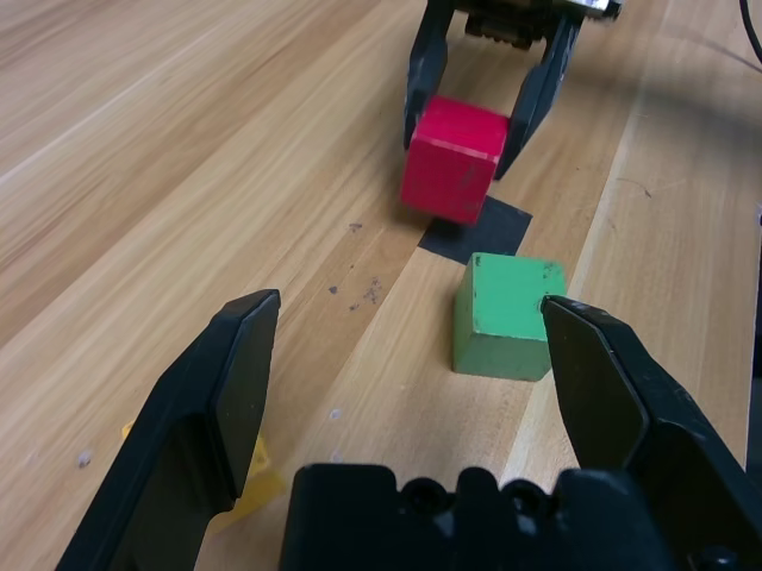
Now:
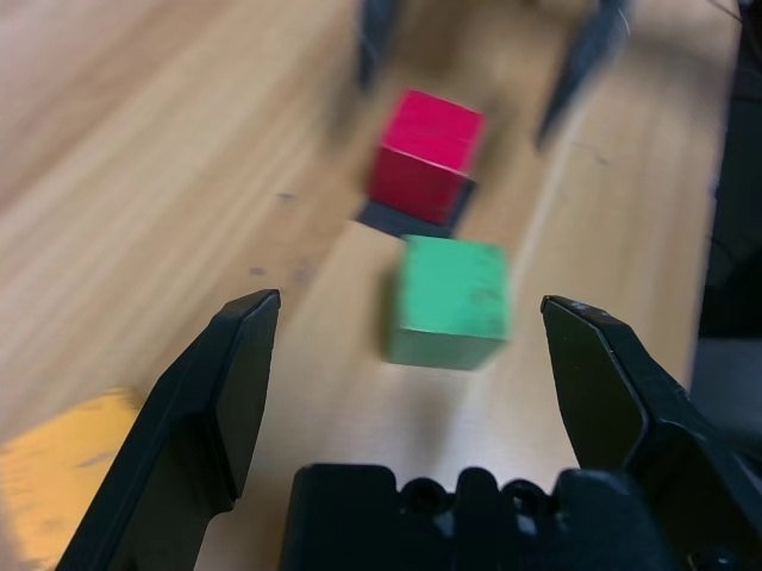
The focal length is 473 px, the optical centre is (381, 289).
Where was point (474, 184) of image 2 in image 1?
[530, 217]
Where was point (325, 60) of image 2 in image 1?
[389, 111]
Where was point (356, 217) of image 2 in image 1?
[422, 244]
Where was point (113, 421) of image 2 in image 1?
hidden
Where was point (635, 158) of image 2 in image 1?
[681, 191]
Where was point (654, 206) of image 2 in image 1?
[704, 234]
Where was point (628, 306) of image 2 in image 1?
[684, 326]
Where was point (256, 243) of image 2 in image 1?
[332, 265]
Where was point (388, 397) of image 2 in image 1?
[455, 404]
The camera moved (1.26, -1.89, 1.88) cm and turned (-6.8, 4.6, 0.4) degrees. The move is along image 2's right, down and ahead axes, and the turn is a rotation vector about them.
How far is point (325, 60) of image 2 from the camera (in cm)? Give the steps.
In image 1: (389, 111)
Lens distortion: small
With the camera's turn undone = (389, 111) rotated by (6.8, -4.6, -0.4) degrees = (349, 43)
Parallax in x = 349 - 325 = 24 px
Pixels from centre = 349 - 381 = -32 px
Depth = (focal length · move right - pixels from centre · move ahead) / parallax = (473 · 1.26 - (-32) · 1.88) / 24 = (595.98 - (-60.16)) / 24 = 656.14 / 24 = 27.3 cm
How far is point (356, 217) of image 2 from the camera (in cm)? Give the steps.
In image 1: (422, 244)
Lens distortion: small
With the camera's turn undone = (422, 244) rotated by (6.8, -4.6, -0.4) degrees = (384, 187)
Parallax in y = 187 - 217 = -30 px
Pixels from centre = 187 - 289 = -102 px
Depth = (focal length · move down - pixels from centre · move ahead) / parallax = (473 · (-1.89) - (-102) · 1.88) / (-30) = (-893.97 - (-191.76)) / (-30) = -702.21 / (-30) = 23.4 cm
